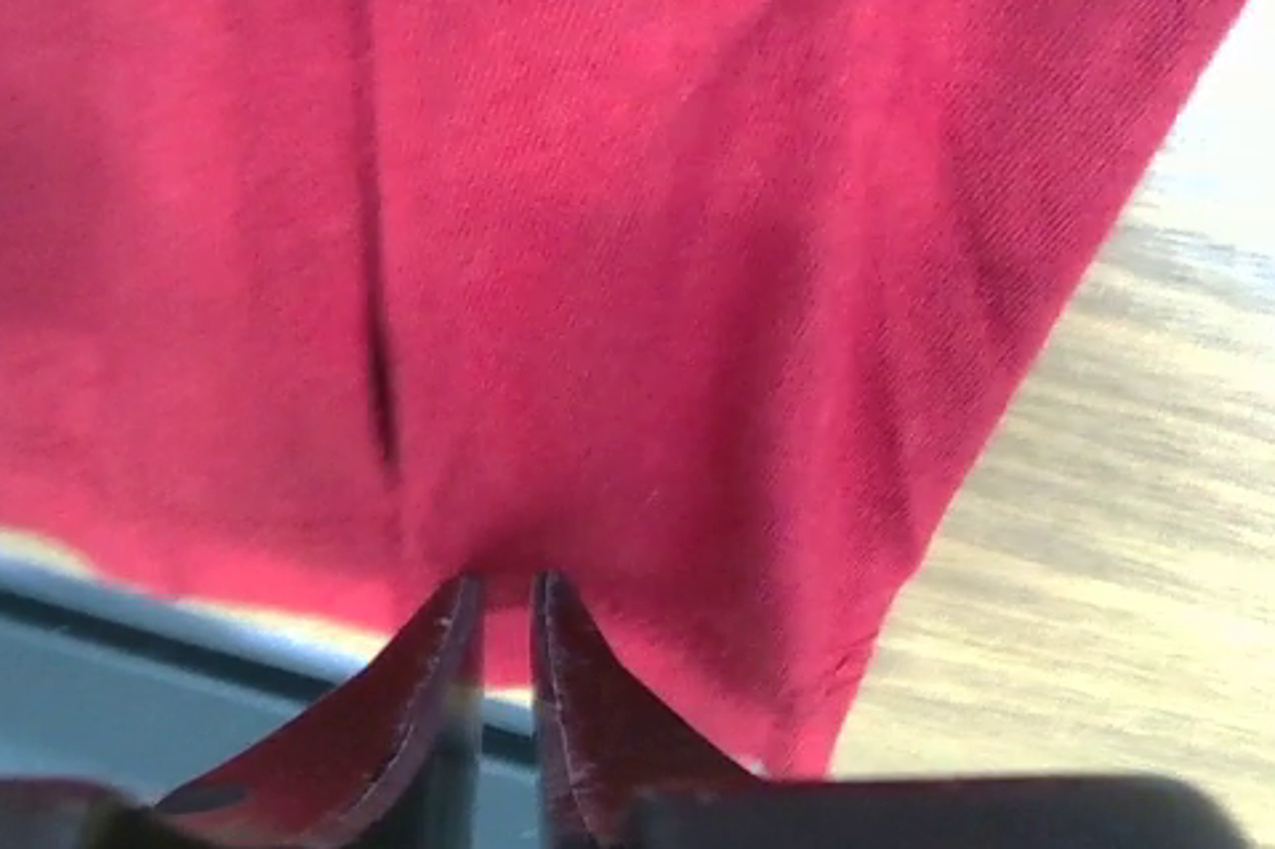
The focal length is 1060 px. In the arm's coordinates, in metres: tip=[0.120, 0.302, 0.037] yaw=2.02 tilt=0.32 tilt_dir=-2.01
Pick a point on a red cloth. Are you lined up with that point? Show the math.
Red cloth: pixel (701, 150)
Spot straight below the gripper: (508, 590)
Gap right in the picture: about 0.022 m
Gap up in the picture: about 0.065 m
Picture right, in the arm's axes = (cos(yaw), sin(yaw)) = (cos(2.02), sin(2.02)) = (-0.434, 0.901)
Picture up, in the arm's axes = (-sin(yaw), cos(yaw)) = (-0.901, -0.434)
Move = gap right * picture right + gap up * picture up = 0.022 * (-0.434, 0.901) + 0.065 * (-0.901, -0.434) = (-0.068, -0.008) m
New position = tip + move = (0.120, 0.302) + (-0.068, -0.008) = (0.052, 0.294) m
Length of the move = sqrt((-0.068)^2 + (-0.008)^2) = 0.068 m
Lined up (within 0.02 m)? 0.068 >= 0.02, so no
